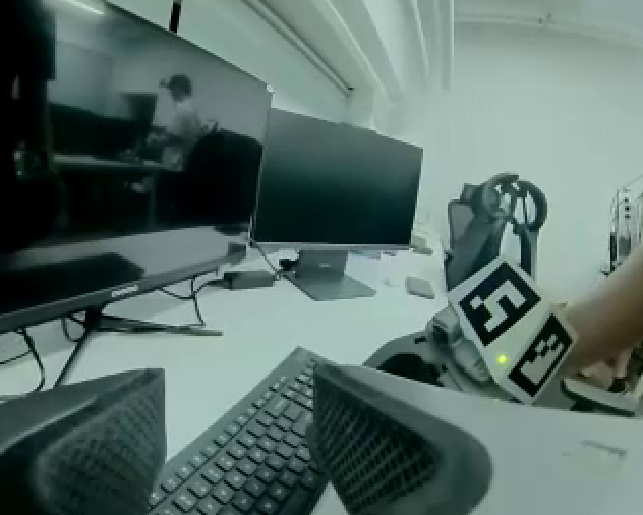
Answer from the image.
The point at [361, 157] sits 80 cm from the camera.
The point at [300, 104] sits 160 cm from the camera.
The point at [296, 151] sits 69 cm from the camera.
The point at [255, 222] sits 68 cm from the camera.
